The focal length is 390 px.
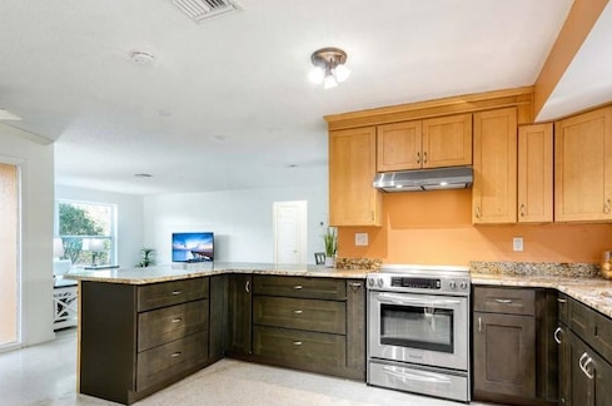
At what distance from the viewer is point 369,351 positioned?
311 centimetres

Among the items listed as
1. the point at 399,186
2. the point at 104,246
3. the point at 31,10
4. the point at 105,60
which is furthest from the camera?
the point at 104,246

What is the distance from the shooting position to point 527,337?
2.68m

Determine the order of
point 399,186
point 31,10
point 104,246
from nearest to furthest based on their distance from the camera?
point 31,10, point 399,186, point 104,246

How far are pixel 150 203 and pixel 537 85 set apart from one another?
8.66m

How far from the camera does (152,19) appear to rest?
6.96ft

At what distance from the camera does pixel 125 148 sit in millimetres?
4881

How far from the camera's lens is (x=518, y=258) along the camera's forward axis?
3360 millimetres

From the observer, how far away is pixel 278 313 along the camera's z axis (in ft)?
11.4

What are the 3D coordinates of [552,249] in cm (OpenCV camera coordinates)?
(205, 40, 328)

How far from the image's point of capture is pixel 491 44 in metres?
2.42

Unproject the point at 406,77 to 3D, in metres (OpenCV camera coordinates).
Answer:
(0.72, -0.90, 2.89)

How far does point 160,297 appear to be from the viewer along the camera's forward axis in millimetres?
2929

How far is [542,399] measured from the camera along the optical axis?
2.64 m

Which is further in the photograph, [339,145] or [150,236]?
[150,236]

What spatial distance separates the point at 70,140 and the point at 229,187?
13.0 feet

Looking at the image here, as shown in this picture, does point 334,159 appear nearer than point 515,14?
No

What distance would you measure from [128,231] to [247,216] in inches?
120

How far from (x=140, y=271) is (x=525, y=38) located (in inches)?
128

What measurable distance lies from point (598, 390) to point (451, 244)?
1.80 meters

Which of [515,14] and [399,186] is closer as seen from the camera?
[515,14]

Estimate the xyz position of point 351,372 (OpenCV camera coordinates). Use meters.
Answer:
(0.37, 1.42, 3.19)

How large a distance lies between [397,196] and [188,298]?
2147mm
